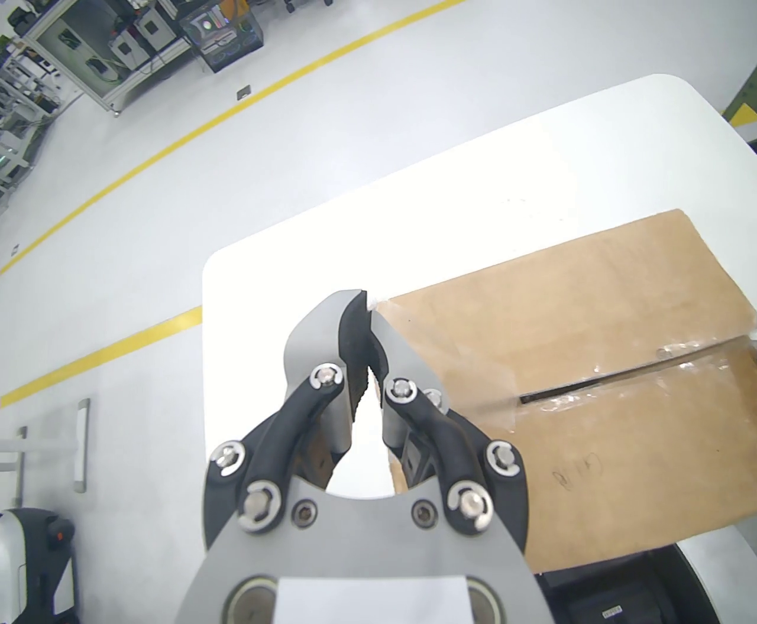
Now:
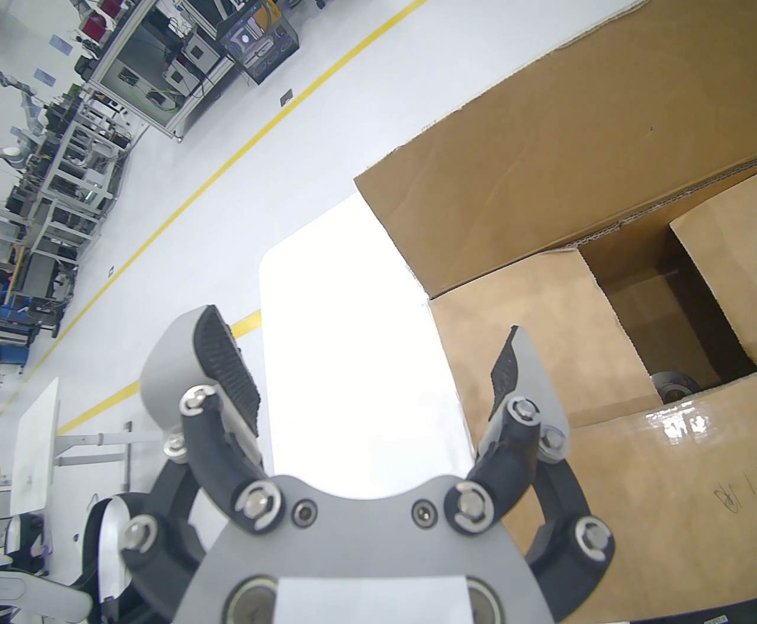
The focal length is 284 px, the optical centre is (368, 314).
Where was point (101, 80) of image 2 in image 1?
[38, 37]
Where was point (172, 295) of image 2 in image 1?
[87, 284]
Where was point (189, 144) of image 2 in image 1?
[127, 120]
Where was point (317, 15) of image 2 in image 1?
[285, 18]
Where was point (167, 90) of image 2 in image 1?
[110, 60]
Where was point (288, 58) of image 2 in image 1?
[250, 54]
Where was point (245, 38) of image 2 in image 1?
[206, 24]
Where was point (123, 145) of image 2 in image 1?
[49, 110]
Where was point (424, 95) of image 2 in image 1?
[383, 119]
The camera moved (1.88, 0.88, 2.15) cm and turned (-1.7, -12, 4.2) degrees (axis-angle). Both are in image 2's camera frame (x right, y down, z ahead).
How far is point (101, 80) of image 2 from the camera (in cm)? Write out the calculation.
In image 1: (38, 37)
Lens distortion: too large to triangulate
Estimated depth ≈ 217.2 cm
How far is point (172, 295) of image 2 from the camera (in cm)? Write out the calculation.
In image 1: (87, 284)
Lens distortion: too large to triangulate
Estimated depth ≈ 210.3 cm
